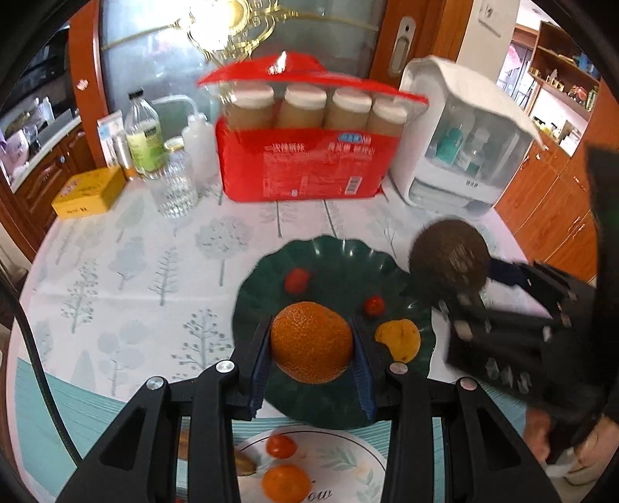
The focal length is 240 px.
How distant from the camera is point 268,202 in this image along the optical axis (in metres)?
0.397

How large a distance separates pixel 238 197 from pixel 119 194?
0.929 feet

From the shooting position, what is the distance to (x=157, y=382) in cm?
6.1

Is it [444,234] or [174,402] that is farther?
[444,234]

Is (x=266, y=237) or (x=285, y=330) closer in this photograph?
(x=285, y=330)

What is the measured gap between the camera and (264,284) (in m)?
0.282

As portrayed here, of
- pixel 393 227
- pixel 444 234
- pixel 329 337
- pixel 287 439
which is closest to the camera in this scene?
pixel 329 337

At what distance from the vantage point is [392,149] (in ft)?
1.115

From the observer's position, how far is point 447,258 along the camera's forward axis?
0.128m

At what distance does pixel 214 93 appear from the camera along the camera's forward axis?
23.3cm

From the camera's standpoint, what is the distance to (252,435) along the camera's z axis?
0.186 m

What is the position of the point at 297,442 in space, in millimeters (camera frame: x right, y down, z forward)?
(-12, 195, 188)

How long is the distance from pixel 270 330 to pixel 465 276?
115mm

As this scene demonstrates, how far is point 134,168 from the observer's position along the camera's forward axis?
0.389 metres

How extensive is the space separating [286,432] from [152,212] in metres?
0.396

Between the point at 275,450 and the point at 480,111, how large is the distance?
1.872 feet

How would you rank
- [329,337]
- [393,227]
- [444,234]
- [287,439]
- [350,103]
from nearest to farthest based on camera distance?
[329,337], [444,234], [287,439], [350,103], [393,227]

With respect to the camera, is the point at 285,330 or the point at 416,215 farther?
the point at 416,215

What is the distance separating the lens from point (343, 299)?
294mm

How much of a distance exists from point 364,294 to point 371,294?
0.43 inches

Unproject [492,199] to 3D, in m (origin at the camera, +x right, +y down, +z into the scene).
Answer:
(0.387, -0.116, 0.388)

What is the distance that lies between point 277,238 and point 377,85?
0.886 feet

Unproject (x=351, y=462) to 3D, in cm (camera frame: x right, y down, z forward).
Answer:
(4.6, 22.2, 17.6)
